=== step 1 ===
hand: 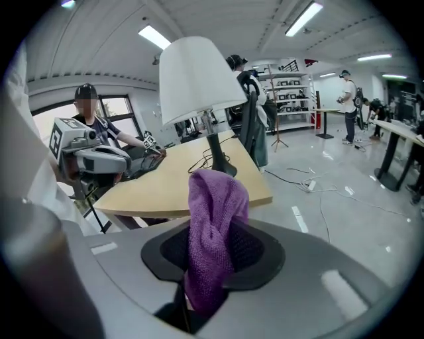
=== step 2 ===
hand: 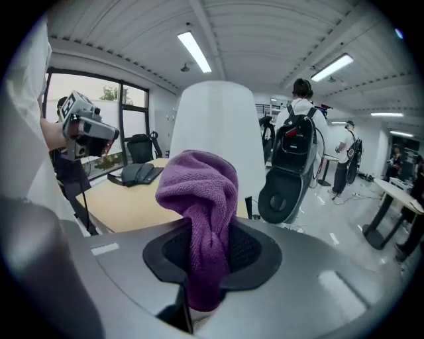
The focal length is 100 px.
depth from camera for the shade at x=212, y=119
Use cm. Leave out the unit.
12.5
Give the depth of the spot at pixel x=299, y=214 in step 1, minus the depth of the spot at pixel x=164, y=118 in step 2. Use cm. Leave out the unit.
-182.5
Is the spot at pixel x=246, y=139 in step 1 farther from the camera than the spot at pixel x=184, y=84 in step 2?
no
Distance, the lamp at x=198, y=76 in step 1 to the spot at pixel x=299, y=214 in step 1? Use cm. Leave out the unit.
122.7
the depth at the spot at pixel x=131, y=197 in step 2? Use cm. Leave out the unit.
41.8
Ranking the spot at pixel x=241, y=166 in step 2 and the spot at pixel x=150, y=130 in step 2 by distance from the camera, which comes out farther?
spot at pixel x=150, y=130 in step 2
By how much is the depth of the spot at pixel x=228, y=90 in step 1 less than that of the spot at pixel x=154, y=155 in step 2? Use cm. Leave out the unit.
189.1
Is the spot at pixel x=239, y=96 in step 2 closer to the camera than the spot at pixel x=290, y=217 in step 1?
yes
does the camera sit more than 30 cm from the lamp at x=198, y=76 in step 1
no
